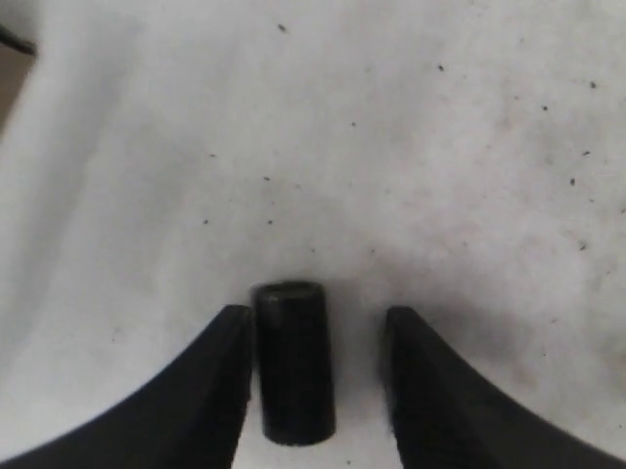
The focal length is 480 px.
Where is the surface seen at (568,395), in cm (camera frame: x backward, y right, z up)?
(-12.6, 6.6, -4.7)

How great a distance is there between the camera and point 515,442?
0.065 m

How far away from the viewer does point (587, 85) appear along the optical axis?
123 mm

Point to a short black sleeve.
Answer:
(290, 362)

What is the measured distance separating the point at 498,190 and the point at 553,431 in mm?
69

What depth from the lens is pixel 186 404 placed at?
7.5 centimetres

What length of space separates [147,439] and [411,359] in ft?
0.169

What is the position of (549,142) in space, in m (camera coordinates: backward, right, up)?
(-0.124, 0.060, 0.018)

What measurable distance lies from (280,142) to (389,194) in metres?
0.032

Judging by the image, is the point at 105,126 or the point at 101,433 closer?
the point at 101,433

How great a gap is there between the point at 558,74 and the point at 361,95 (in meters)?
0.050

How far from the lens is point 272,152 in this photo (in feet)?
0.426

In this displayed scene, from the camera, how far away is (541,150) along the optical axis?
0.124 meters

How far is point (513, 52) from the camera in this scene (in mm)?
124

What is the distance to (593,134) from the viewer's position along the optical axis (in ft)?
0.404

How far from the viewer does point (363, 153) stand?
12.8cm

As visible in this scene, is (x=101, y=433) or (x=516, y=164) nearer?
(x=101, y=433)

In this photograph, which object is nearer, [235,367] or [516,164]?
[235,367]
